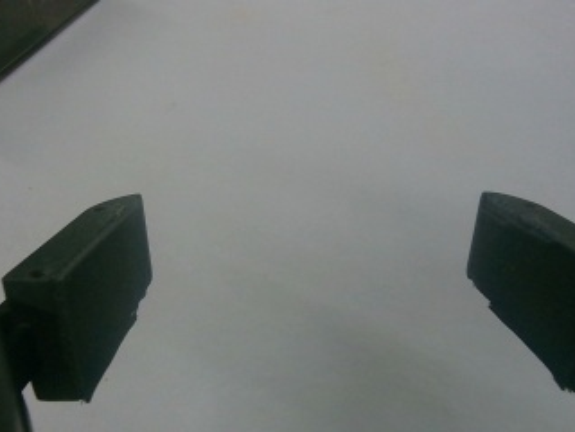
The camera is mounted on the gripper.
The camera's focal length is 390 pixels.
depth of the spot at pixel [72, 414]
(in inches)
5.1 inches
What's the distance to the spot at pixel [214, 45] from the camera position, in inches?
9.8 inches
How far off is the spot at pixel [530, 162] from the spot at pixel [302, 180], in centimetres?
11.1 centimetres
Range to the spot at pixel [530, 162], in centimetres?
18.9 centimetres
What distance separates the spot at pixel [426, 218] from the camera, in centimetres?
17.2 centimetres
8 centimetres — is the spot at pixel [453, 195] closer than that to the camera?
nope
